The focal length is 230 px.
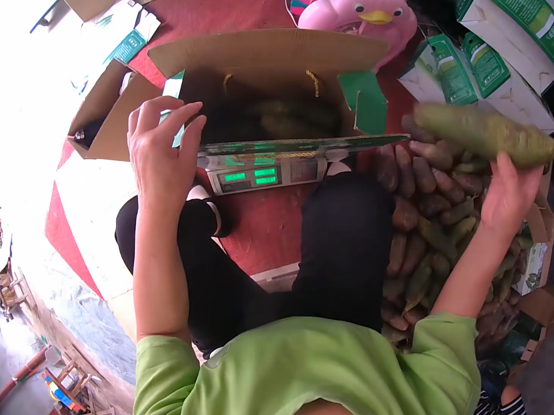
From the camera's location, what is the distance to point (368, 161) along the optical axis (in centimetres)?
65.6

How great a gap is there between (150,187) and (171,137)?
5.1 centimetres

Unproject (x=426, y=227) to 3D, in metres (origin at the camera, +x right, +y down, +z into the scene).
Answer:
(0.489, 0.063, 0.647)

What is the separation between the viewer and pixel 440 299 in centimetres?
28.6

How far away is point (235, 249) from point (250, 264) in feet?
0.223

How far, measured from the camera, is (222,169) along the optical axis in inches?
24.22

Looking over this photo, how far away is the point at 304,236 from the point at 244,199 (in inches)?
15.10

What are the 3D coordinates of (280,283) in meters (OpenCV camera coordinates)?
(0.009, 0.183, 0.539)

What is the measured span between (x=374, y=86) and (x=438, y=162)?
49.4 centimetres

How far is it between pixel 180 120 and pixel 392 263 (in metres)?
0.714

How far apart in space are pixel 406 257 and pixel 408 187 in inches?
8.91

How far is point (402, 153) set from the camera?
25.34 inches

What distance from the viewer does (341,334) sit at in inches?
10.78

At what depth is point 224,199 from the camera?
69.5cm

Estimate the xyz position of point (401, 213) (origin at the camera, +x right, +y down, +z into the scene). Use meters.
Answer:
(0.375, 0.018, 0.632)

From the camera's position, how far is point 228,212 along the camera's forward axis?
70.6 cm

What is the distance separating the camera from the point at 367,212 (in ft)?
0.990

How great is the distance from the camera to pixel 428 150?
631 mm
